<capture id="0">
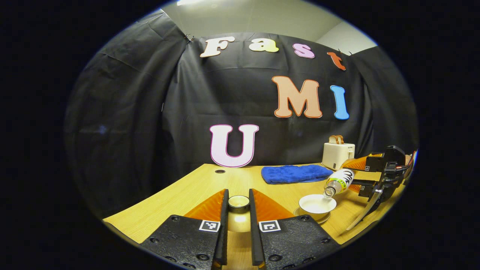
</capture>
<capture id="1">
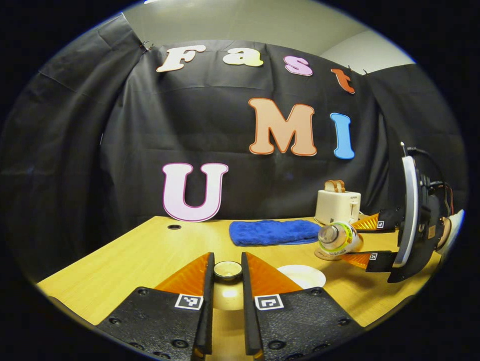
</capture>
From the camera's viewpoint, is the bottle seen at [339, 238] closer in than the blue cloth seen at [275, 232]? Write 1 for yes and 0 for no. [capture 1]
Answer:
1
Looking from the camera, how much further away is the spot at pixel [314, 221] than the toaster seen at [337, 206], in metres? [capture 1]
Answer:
0.16 m
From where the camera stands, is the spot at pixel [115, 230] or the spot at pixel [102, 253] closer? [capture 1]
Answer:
the spot at pixel [102, 253]
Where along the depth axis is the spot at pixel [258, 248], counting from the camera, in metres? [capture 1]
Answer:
0.40 m
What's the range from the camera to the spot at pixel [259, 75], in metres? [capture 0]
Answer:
0.70 m
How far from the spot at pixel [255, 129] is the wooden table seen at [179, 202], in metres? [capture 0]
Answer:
0.59 m
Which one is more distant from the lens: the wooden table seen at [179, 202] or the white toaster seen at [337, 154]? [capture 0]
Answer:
the white toaster
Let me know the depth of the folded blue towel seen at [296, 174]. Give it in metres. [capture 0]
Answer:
0.44 m
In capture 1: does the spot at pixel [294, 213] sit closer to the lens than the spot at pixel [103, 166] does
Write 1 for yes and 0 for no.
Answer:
0
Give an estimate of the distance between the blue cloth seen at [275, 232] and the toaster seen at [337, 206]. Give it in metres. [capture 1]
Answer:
0.27 m
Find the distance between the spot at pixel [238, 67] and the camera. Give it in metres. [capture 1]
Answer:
0.70 m
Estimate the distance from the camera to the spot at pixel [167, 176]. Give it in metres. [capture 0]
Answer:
0.60 m
